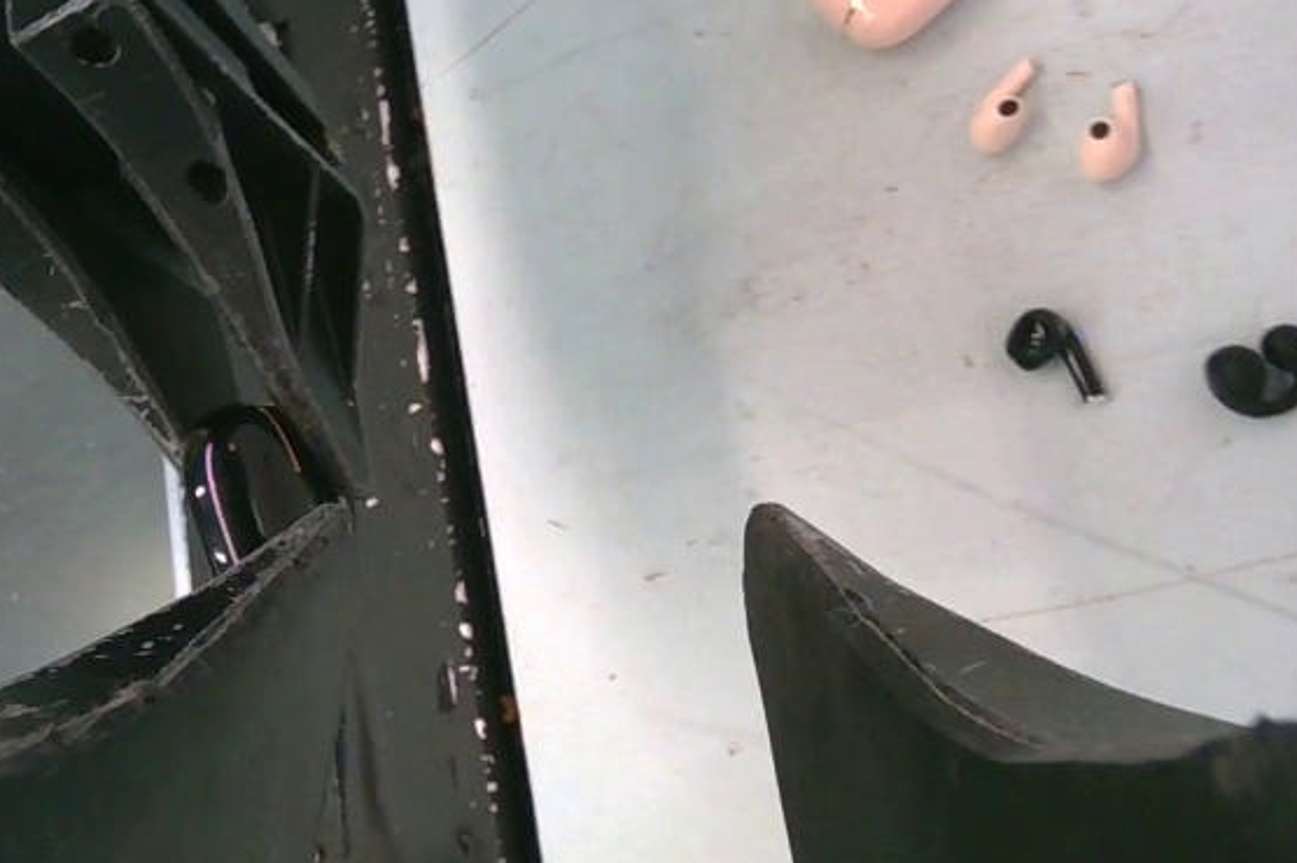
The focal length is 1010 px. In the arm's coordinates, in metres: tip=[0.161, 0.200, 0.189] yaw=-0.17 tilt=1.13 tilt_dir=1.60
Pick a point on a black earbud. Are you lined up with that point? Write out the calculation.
Black earbud: at (1260, 381)
Where the gripper would land if it went straight down: (782, 574)
Error right in the image ~ 0.131 m
Error up in the image ~ 0.047 m
Image right, in the arm's axes = (cos(yaw), sin(yaw)) = (cos(-0.17), sin(-0.17)) = (0.986, -0.169)
Image up, in the arm's axes = (-sin(yaw), cos(yaw)) = (0.169, 0.986)
Move = error right * image right + error up * image up = 0.131 * (0.986, -0.169) + 0.047 * (0.169, 0.986) = (0.137, 0.024) m
Target = tip + move = (0.161, 0.200) + (0.137, 0.024) = (0.298, 0.224) m
Length of the move = sqrt(0.137**2 + 0.024**2) = 0.139 m
Lined up (within 0.02 m)? 0.139 >= 0.02, so no
